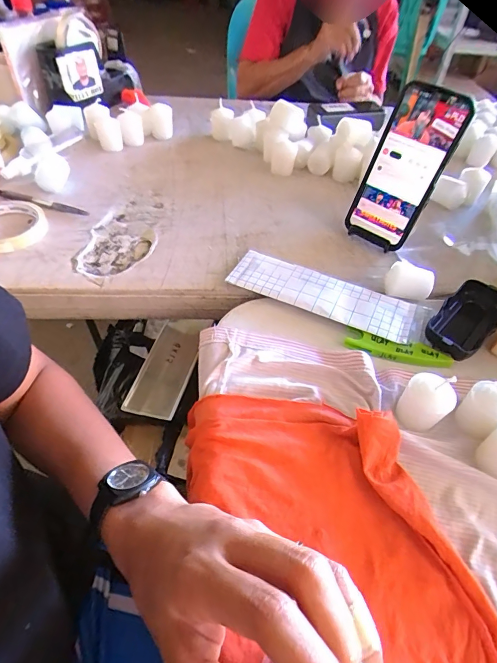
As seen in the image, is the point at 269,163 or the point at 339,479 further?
the point at 269,163

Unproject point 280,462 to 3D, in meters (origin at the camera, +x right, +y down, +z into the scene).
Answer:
(0.026, 0.106, 0.305)

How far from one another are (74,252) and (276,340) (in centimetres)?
26.6

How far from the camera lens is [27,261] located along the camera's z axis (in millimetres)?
446

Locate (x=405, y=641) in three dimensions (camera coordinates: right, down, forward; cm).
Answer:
(10.0, 19.7, 23.5)

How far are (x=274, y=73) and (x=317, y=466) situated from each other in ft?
4.00

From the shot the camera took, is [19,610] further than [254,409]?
No

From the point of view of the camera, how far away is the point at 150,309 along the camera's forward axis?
0.45 m

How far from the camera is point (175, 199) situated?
1.798 ft

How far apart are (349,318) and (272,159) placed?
360 mm

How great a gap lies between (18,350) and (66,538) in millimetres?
178

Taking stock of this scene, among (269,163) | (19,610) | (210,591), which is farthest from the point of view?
(269,163)

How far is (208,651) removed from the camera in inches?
6.40

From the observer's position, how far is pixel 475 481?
0.30 m

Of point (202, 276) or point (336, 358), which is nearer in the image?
point (336, 358)

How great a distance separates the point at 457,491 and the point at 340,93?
93.1 centimetres

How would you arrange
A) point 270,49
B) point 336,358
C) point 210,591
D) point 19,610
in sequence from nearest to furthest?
1. point 210,591
2. point 19,610
3. point 336,358
4. point 270,49

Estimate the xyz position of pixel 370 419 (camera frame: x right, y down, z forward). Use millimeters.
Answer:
(94, 68, 293)

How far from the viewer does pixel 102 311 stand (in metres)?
0.45

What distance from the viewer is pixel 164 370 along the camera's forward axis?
38.61 inches

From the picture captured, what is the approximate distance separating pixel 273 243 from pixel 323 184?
18.0 centimetres

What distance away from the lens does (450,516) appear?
28.5 cm

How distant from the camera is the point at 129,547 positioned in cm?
20.9
